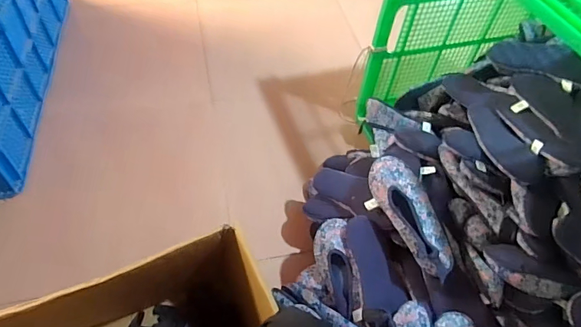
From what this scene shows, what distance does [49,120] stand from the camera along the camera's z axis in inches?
51.28

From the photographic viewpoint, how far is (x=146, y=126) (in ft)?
4.384

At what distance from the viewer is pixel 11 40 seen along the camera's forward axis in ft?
3.926

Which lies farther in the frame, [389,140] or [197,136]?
[197,136]

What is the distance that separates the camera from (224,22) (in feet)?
5.669

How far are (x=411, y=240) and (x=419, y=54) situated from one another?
0.670 metres

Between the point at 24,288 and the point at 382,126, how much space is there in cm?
99.6

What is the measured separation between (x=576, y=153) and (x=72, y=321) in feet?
3.719

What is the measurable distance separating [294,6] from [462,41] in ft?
2.601

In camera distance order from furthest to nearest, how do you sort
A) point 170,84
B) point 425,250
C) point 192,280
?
point 170,84 > point 192,280 > point 425,250

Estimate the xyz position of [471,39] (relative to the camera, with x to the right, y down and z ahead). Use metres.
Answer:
(0.568, -0.390, 1.345)

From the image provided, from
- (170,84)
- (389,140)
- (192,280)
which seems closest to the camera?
(192,280)

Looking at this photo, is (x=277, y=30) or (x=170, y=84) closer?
(x=170, y=84)

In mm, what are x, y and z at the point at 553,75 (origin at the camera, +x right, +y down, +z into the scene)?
(631, -211, 1027)

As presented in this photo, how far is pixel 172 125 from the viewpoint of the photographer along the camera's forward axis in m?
1.345

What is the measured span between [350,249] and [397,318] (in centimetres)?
17.9

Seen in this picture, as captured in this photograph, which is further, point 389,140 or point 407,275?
point 389,140

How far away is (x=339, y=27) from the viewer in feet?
5.802

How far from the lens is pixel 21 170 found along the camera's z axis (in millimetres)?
1174

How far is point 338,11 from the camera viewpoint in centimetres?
184.4

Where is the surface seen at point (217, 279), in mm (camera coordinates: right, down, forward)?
(-174, 274, 1017)

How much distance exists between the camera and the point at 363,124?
129.9 centimetres

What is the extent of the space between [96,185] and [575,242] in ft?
3.846
